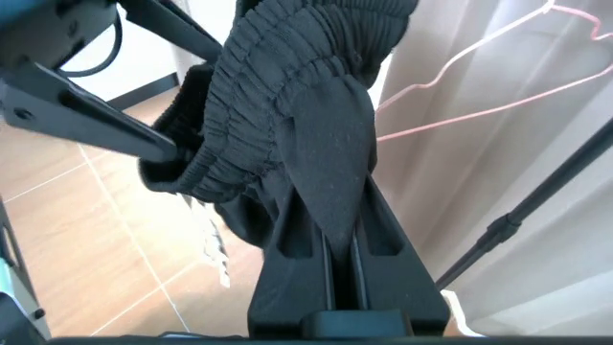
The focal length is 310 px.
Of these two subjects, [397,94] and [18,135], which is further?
[18,135]

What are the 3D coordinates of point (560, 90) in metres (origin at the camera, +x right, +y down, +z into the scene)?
(0.425, -0.138, 0.503)

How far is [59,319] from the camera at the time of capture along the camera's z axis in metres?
1.081

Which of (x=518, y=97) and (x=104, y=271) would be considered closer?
(x=518, y=97)

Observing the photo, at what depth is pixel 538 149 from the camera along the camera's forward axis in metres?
0.585

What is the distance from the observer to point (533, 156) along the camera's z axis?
599 mm

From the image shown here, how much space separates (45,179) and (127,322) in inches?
33.18

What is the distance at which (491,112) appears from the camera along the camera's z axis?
62.6 cm

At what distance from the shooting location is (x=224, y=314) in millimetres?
1135

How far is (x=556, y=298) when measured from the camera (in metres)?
0.738

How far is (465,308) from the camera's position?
1.086m

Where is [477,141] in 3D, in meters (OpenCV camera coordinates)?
(0.392, -0.074, 0.693)

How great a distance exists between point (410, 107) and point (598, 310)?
2.048 feet

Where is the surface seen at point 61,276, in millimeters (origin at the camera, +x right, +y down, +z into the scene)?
(-928, 393, 1171)

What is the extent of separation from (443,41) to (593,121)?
28.9 cm

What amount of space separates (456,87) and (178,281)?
1.144 metres

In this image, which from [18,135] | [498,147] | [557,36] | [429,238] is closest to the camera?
[557,36]

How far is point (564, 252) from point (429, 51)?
53.0 cm

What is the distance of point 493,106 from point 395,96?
0.229 meters

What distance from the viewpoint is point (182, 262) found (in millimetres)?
1238

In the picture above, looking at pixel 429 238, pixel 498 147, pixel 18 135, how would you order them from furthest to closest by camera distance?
pixel 18 135
pixel 429 238
pixel 498 147

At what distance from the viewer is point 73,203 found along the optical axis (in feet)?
4.485

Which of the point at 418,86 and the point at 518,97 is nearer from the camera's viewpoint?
the point at 518,97
